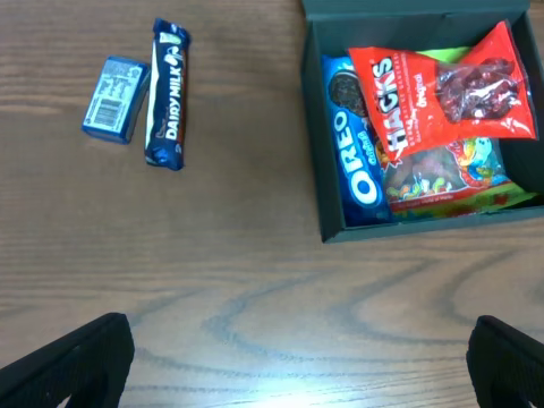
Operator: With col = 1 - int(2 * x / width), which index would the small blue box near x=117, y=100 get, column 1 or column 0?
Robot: column 1
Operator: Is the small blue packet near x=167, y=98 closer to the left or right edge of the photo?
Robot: left
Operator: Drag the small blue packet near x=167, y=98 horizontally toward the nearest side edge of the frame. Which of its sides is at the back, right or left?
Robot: right
